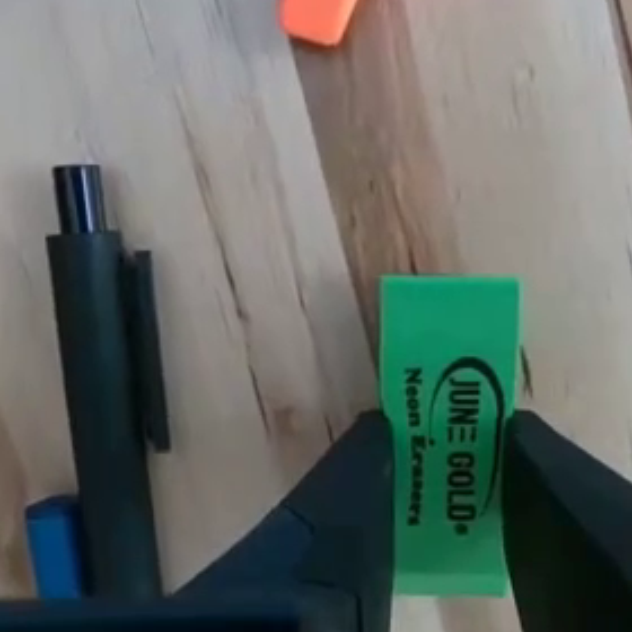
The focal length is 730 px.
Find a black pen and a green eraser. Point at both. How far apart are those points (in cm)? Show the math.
Black pen: at (102, 281), depth ~ 8.5 cm
Green eraser: at (448, 314), depth ~ 9.0 cm
Gap in the image plane ~ 4.1 cm
Depth gap = 9.0 - 8.5 = 0.5 cm
Distance = sqrt(gap in the image plane**2 + depth gap**2) = sqrt(4.1**2 + 0.5**2) = 4.1 cm
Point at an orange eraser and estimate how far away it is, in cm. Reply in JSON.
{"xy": [312, 14], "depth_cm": 8.4}
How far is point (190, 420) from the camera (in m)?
0.095
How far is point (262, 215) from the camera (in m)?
0.090
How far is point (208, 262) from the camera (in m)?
0.091
